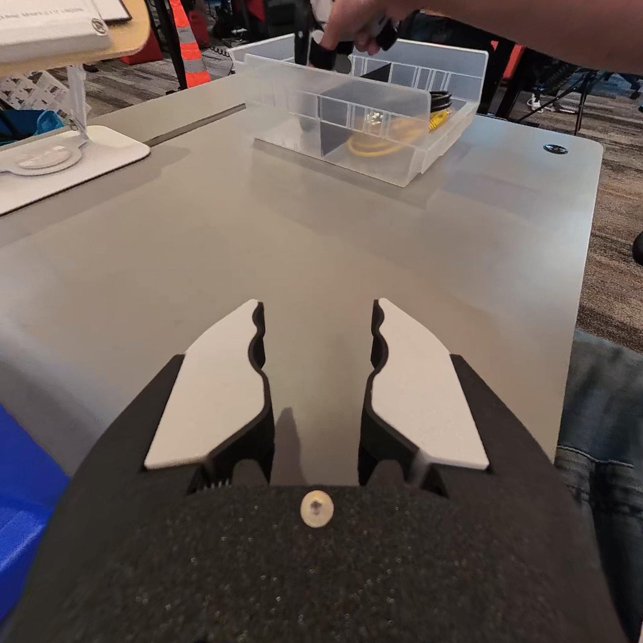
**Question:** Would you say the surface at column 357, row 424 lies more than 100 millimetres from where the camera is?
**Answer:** yes

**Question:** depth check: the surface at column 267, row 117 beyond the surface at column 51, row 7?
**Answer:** yes

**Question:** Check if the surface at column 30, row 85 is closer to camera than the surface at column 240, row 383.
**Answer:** no

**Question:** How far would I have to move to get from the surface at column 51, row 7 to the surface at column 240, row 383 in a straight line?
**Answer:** 442 millimetres

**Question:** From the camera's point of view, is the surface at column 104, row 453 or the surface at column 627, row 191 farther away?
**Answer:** the surface at column 627, row 191

